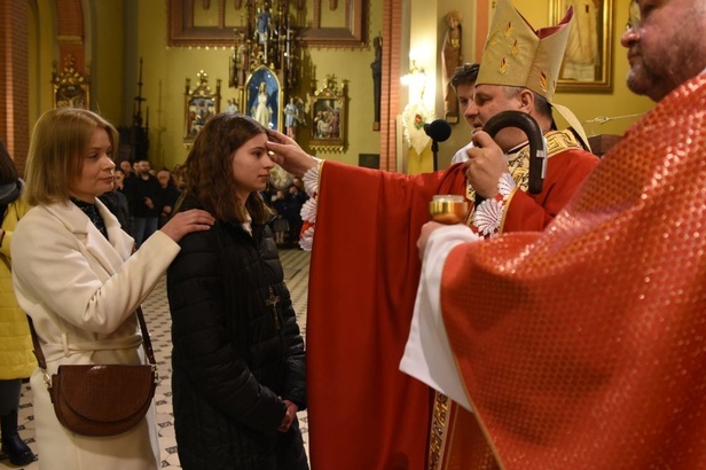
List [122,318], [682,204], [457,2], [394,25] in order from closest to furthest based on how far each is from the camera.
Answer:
[682,204], [122,318], [457,2], [394,25]

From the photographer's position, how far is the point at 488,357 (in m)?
1.12

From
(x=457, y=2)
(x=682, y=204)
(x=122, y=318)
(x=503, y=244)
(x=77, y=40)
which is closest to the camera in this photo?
(x=682, y=204)

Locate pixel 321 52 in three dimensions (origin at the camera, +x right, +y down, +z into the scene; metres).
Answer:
(-0.81, -4.73, 16.74)

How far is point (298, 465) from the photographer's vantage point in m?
2.17

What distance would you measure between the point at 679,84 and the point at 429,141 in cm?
862

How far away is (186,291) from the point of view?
1.90 meters

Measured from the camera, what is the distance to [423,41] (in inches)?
372

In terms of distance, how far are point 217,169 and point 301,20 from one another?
15772 mm

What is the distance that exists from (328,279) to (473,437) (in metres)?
0.77

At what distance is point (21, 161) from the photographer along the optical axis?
10.6 metres

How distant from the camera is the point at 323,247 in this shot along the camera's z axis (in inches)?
82.6

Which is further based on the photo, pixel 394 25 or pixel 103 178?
pixel 394 25

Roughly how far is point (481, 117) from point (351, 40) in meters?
15.1

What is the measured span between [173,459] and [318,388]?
2077 mm

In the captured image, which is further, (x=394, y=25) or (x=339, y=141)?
(x=339, y=141)

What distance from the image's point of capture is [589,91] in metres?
9.48

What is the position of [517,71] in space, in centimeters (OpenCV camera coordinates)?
(55, -54, 212)

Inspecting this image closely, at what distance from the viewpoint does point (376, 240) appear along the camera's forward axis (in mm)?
2087

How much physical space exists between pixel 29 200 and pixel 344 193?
3.09ft

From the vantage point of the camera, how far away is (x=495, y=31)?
7.42 ft

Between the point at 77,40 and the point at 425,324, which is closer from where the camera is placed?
the point at 425,324

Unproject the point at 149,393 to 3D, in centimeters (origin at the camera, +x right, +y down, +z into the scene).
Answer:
(-59, 46, 191)
